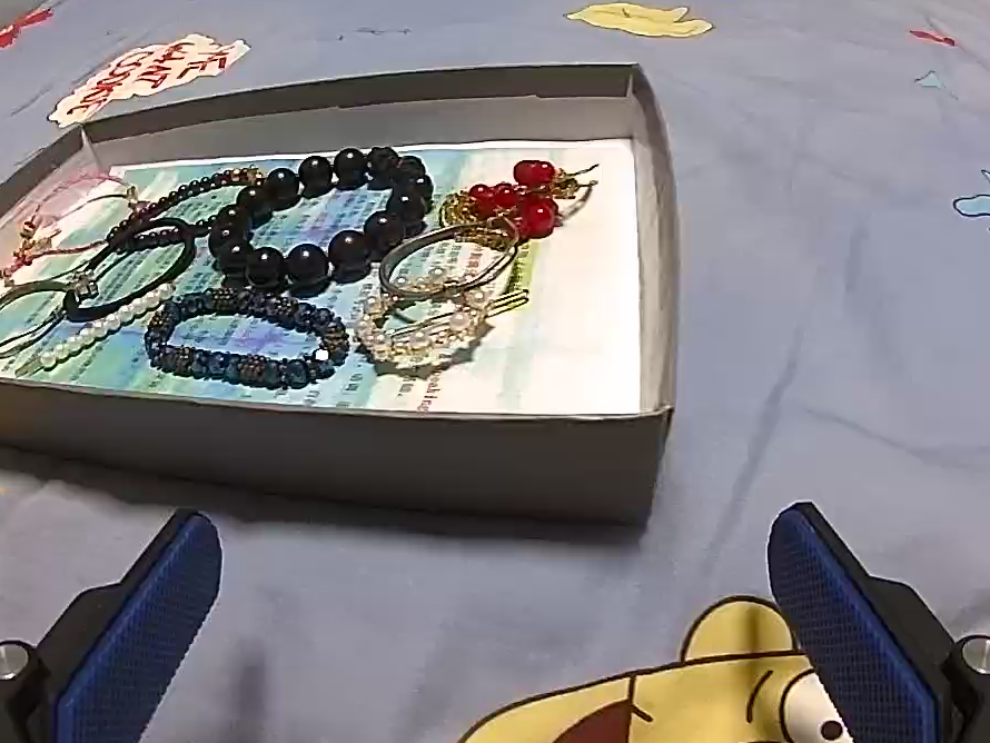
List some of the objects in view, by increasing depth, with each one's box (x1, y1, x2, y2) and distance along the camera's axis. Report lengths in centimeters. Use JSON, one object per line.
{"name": "white pearl bracelet", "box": [355, 268, 492, 369], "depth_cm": 19.5}
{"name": "black bead bracelet", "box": [143, 287, 349, 389], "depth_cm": 19.8}
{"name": "black bead bracelet", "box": [208, 147, 434, 293], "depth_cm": 22.1}
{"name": "red bead jewelry", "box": [442, 159, 594, 240], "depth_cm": 23.4}

